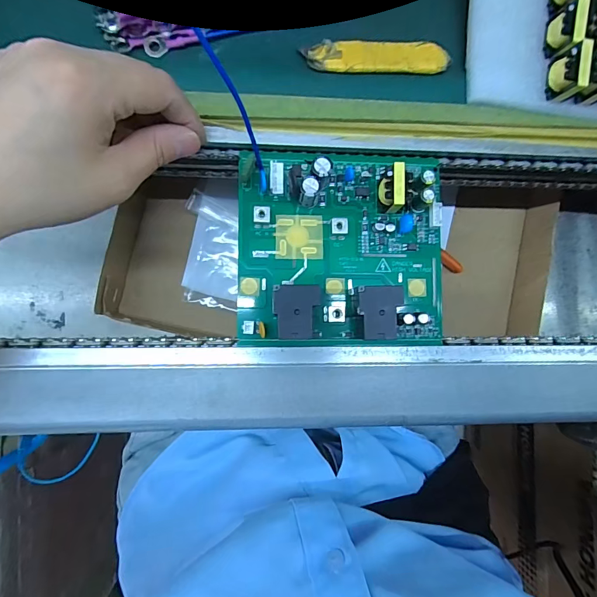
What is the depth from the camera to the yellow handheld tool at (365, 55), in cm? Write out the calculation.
Edge pixels: (302, 56), (450, 58)
Real size parallel to the image plane ≈ 9.2 cm
Size in pixels = √((450 − 302)² + (58 − 56)²) = 148 px
Focal length ≈ 370 px
Distance from the camera = focal length × real size / size in pixels = 370 × 9.2 / 148 = 23.0 cm
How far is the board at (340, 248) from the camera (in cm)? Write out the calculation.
Edge pixels: (238, 248), (441, 248)
Real size parallel to the image plane ≈ 12.4 cm
Size in pixels = 441 − 238 = 203 px
Distance from the camera = focal length × real size / size in pixels = 370 × 12.4 / 203 = 22.6 cm
